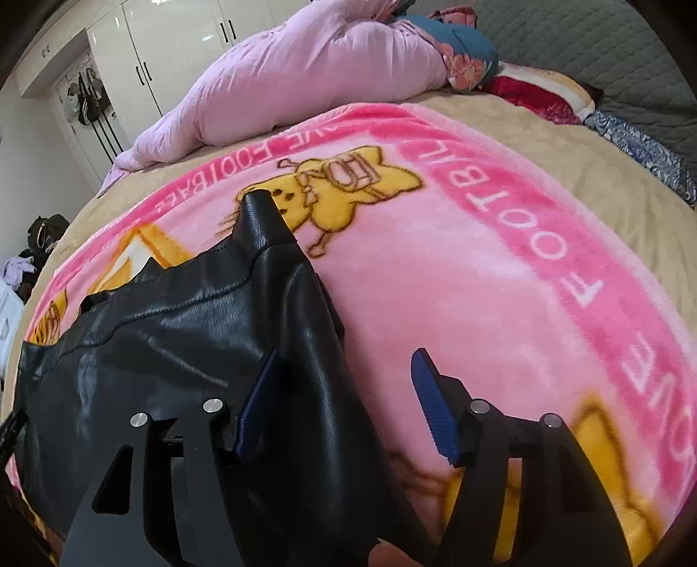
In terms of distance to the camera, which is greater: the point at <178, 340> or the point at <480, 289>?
The point at <480, 289>
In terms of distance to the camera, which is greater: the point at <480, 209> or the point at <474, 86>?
The point at <474, 86>
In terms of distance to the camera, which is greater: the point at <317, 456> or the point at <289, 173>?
The point at <289, 173>
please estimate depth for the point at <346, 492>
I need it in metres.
0.07 m
